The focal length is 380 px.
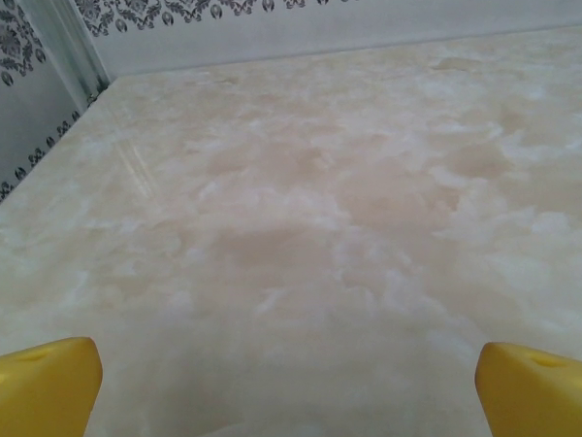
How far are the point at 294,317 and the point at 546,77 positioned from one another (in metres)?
0.286

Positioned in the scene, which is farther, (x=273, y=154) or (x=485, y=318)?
(x=273, y=154)

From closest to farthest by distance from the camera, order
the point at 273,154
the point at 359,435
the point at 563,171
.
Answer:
the point at 359,435 → the point at 563,171 → the point at 273,154

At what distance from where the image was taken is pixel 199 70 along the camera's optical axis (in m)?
0.423

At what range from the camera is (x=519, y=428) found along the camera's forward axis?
0.079 metres

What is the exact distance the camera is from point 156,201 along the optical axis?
265 millimetres

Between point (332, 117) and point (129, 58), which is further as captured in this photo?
point (129, 58)

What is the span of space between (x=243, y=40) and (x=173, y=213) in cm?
28.1

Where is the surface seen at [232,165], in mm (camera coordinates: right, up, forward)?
(-43, 39, 282)

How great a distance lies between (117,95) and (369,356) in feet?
1.254

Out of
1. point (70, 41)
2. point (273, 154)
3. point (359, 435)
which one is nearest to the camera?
point (359, 435)

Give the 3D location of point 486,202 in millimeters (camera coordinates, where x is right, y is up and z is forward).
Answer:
(112, 9, 219)

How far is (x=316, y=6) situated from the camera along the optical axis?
41.4 cm

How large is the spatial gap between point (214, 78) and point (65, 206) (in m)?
0.205

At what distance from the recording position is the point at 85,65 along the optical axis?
46.7cm

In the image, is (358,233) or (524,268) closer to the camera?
(524,268)

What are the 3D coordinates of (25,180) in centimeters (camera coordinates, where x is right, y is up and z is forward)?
(-22.2, 3.2, 31.2)

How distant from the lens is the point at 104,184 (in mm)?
291

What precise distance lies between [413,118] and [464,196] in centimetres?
9.2

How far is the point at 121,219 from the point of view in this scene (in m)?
0.257

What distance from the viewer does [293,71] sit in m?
0.385

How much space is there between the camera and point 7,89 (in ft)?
1.260

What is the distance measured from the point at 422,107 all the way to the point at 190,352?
246 mm
